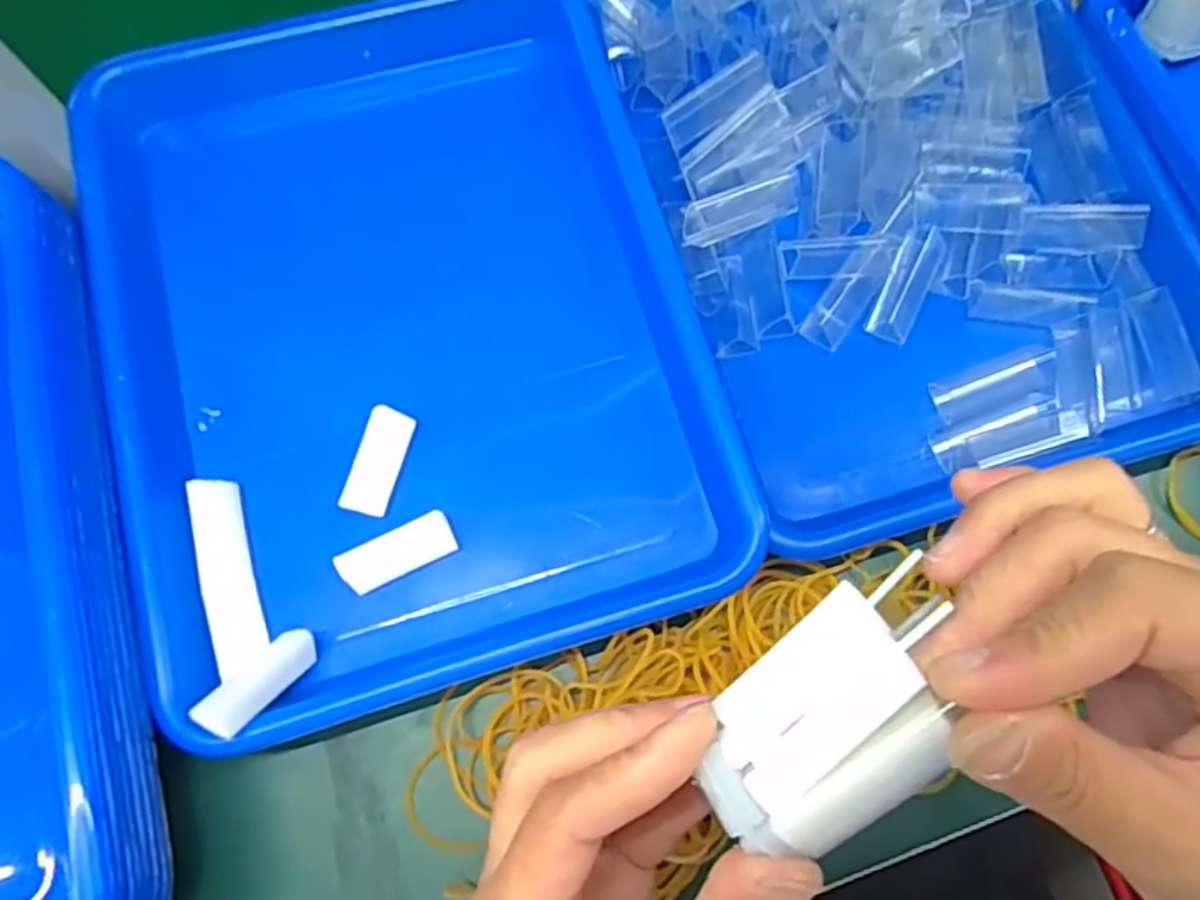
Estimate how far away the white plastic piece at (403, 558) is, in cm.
32.8
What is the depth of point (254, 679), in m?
0.301
